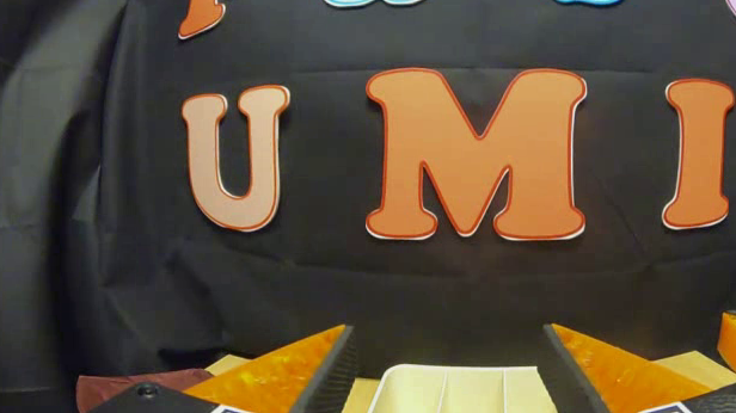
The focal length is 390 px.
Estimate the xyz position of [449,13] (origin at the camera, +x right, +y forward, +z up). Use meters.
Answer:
(0.138, 0.599, 0.396)

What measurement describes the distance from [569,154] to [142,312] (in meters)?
1.011

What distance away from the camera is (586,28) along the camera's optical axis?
1.755 feet

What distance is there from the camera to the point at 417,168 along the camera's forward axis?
63.2 centimetres

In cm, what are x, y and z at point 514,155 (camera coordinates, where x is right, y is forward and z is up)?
(24.0, 59.0, 9.2)

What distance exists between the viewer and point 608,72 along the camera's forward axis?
0.534 meters

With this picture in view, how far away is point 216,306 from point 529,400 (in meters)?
0.684

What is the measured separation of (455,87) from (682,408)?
2.059ft

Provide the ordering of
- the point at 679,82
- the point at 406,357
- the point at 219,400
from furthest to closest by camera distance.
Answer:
the point at 406,357
the point at 679,82
the point at 219,400

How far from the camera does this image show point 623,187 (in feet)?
1.826

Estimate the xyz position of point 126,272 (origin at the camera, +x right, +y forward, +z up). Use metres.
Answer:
(-0.614, 0.813, -0.208)

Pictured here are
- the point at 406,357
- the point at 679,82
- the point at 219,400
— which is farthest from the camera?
the point at 406,357

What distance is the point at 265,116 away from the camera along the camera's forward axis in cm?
70.6

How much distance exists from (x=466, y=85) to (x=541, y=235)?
12.73 inches

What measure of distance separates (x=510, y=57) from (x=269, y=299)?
715mm

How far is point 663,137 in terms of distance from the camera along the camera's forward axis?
20.54 inches

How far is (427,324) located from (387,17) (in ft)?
2.177

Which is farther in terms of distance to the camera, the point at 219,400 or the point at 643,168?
the point at 643,168

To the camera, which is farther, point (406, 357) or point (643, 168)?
point (406, 357)

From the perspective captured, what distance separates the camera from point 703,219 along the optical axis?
520mm

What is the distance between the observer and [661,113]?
20.35 inches

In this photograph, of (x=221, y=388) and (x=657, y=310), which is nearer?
(x=221, y=388)

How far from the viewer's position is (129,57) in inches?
32.77
